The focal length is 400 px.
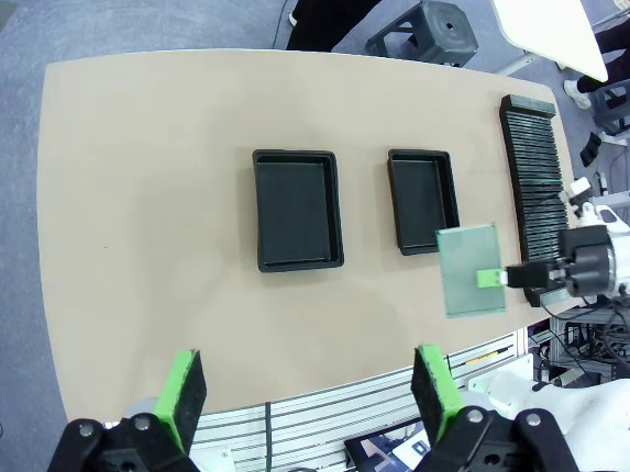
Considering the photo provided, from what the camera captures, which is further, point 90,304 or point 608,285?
point 90,304

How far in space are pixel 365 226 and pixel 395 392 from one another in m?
0.402

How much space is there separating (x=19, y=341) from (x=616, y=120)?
374.1 centimetres

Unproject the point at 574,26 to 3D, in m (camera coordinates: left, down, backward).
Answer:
(-0.915, -0.732, -1.037)

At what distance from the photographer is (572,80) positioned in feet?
7.545

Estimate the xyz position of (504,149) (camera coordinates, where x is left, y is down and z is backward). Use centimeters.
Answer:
(-43.1, -19.6, -81.8)

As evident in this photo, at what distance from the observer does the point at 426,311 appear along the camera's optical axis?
712 millimetres

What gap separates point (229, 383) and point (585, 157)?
2.698 m

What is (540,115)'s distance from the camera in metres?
0.836

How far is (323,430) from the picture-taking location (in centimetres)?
76.7

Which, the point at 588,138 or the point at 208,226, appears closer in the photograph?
the point at 208,226

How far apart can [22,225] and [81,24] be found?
0.867m

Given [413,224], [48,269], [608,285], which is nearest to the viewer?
[608,285]

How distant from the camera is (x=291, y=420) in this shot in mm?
745

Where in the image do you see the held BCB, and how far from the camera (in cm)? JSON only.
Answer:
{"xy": [468, 270], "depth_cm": 49.6}

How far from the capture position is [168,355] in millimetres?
559

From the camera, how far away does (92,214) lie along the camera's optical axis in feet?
1.762

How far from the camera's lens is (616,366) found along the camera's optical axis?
1.403 metres
